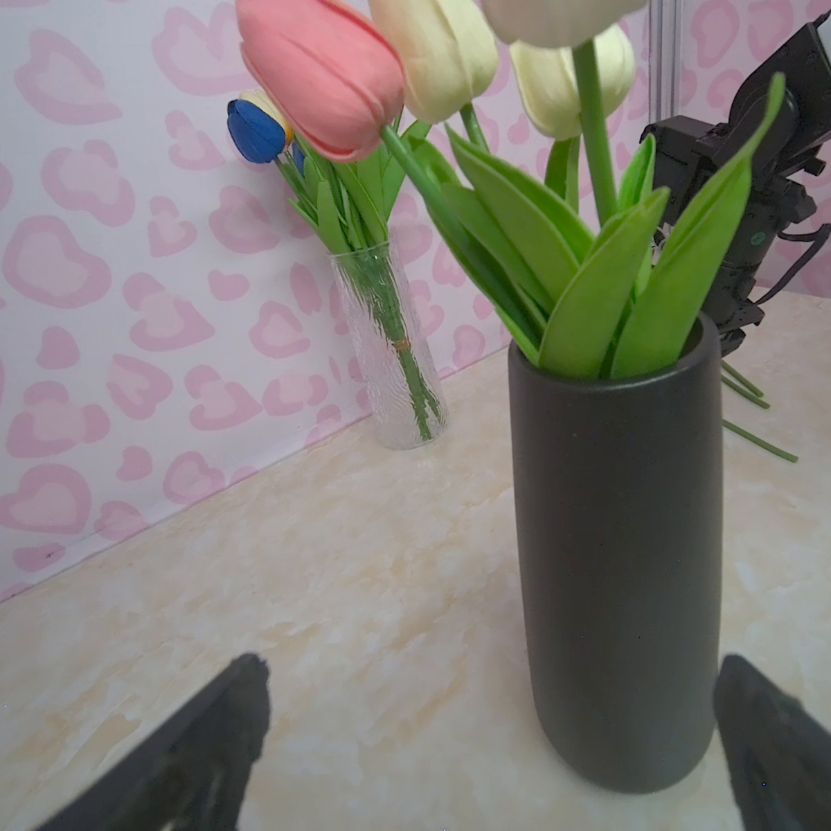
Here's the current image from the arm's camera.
Q: Scanning the photo from top to bottom, which of the yellow tulip at (x=440, y=36) or the black vase at (x=615, y=445) would you reach first?
A: the yellow tulip
Q: If the yellow tulip at (x=440, y=36) were pushed directly away from the black vase at (x=615, y=445), would it move to the left or right in the image?
A: left
Q: With a left-right mirroring error, which side of the gripper would the black vase at (x=615, y=445) show up on in the camera image, left or right?
A: left
Q: Discarding the one that sits higher in the picture, which of the yellow tulip at (x=440, y=36) or the black vase at (x=615, y=445) is kept?
A: the black vase
